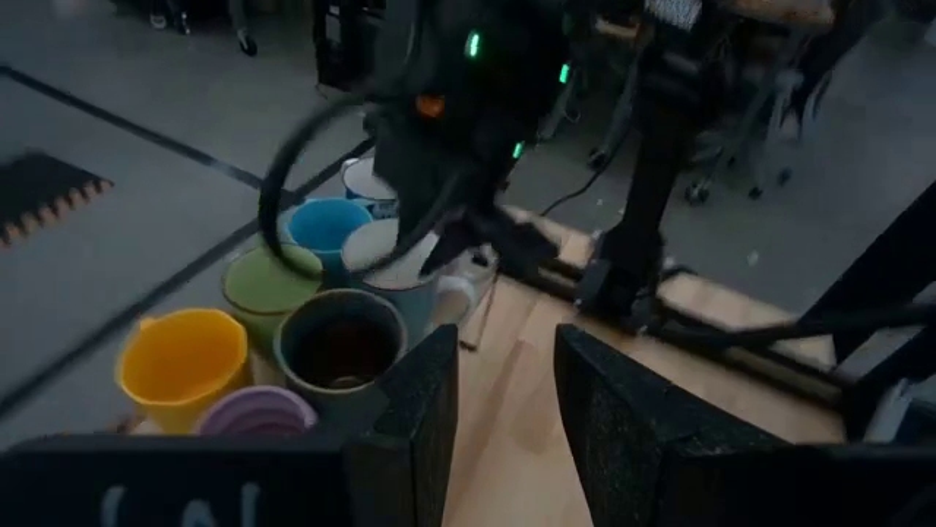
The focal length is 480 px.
A crop window starts centred on the image; to bring it closer to the blue mug located at x=326, y=218, should it slide left or right?
[A] right
[B] left
Answer: B
Ignoring the half of the frame that the green mug located at x=265, y=292 is in, which half remains to look at, left or right?
[A] left
[B] right
Answer: B
If I nudge the green mug located at x=265, y=292 horizontally to increase its separation from the gripper, does it move right or left?
[A] left
[B] right
Answer: A
